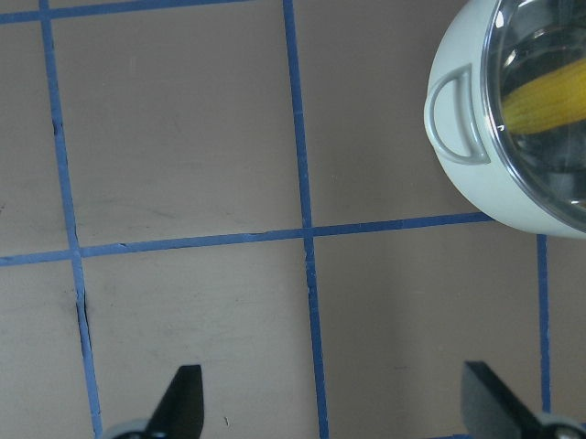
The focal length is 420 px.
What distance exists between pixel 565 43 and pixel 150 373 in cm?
50.6

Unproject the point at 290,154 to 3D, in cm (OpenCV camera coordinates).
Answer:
(-0.6, -6.5, 42.6)

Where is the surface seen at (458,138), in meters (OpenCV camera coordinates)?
(0.125, -0.062, 0.327)

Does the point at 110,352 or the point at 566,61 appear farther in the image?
the point at 110,352

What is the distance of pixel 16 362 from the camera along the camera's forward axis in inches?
17.39

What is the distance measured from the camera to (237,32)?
1.366 feet

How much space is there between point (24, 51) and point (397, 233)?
0.41 metres

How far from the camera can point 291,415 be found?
1.472 feet

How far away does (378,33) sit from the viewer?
1.370 feet

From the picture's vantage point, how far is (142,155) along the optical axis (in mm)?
425

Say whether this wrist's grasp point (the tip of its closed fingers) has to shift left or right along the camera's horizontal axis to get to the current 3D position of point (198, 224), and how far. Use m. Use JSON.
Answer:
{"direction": "left", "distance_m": 0.112}

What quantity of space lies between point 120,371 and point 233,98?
1.006 feet

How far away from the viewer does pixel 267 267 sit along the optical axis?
0.43 m

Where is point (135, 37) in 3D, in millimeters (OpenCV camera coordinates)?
(-159, -179, 416)

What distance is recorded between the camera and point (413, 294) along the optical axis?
17.27 inches

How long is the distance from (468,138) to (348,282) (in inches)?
7.46

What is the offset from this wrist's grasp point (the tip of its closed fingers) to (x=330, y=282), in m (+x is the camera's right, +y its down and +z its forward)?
(0.022, 0.007, 0.276)

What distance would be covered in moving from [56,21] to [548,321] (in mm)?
585

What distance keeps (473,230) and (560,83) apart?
0.16 metres

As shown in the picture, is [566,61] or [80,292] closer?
[566,61]

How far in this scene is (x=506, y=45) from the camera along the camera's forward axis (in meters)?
0.30

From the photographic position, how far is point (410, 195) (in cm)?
43.0

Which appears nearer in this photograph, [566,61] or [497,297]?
[566,61]

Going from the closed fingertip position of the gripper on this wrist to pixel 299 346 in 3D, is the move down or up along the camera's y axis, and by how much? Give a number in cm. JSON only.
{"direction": "down", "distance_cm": 7.5}

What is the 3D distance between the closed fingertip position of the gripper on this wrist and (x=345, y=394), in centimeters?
31.6
